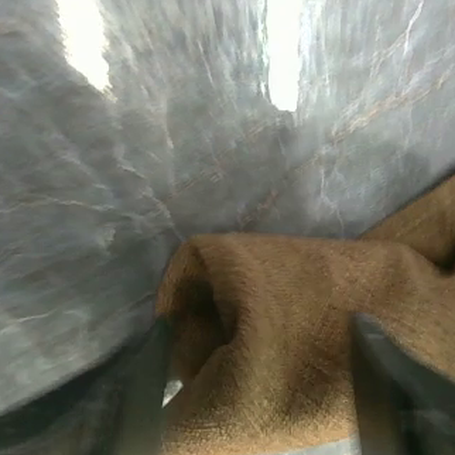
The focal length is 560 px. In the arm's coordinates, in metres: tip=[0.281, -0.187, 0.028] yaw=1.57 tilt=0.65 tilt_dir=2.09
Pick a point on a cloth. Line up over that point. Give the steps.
Cloth: at (259, 305)
Where the gripper would land: (259, 327)
Error right in the picture ≈ -0.001 m
Error up in the picture ≈ 0.009 m
Picture right, in the arm's axes = (cos(yaw), sin(yaw)) = (cos(1.57), sin(1.57)) = (0.001, 1.000)
Picture up, in the arm's axes = (-sin(yaw), cos(yaw)) = (-1.000, 0.001)
Move = error right × picture right + error up × picture up = -0.001 × (0.001, 1.000) + 0.009 × (-1.000, 0.001) = (-0.009, -0.001) m
New position = tip + move = (0.281, -0.187) + (-0.009, -0.001) = (0.272, -0.188) m
Length of the move = √((-0.009)² + (-0.001)²) = 0.009 m
Already lined up (within 0.02 m)? 0.009 < 0.02, so yes
